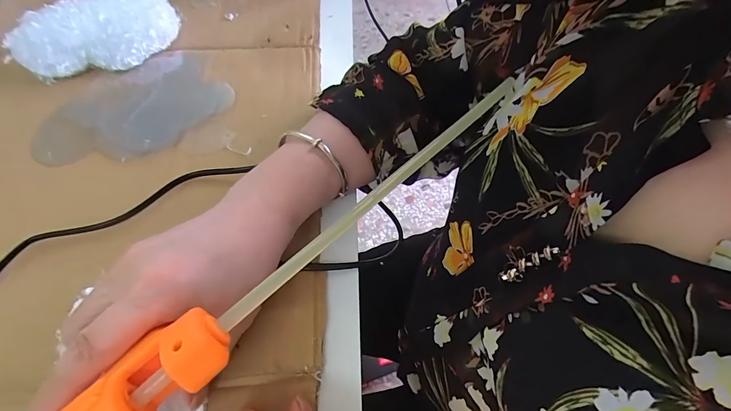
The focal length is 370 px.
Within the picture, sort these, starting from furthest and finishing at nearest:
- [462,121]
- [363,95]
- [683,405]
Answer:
[363,95] > [462,121] > [683,405]

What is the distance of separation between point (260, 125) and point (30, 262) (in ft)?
0.653

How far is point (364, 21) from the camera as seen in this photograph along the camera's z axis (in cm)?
184.7

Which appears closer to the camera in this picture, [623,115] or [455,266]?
[623,115]

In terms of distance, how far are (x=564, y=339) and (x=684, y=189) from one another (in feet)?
0.275

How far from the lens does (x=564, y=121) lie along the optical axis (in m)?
0.196

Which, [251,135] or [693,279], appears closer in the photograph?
[693,279]

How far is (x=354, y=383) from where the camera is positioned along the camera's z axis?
22.8 cm

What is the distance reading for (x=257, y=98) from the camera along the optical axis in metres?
0.373

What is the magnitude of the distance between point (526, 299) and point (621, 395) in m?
0.074

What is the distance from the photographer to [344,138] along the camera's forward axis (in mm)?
262

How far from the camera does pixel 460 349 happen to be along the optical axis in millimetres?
271

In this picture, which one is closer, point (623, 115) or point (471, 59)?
point (623, 115)

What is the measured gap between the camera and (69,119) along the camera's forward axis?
354 mm

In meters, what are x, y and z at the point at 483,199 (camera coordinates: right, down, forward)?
(0.078, -0.004, 0.242)

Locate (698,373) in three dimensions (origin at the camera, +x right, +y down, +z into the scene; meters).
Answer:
(0.117, 0.059, 0.129)

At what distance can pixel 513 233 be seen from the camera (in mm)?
227

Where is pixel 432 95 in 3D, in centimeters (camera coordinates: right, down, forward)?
(5.1, -8.5, 28.2)

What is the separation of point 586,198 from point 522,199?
0.043m

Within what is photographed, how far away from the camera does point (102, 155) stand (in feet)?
1.064

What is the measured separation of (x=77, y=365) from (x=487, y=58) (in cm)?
28.2

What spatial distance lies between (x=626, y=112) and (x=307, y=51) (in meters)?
0.334

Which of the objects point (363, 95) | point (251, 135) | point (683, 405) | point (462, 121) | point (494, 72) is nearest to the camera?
point (683, 405)
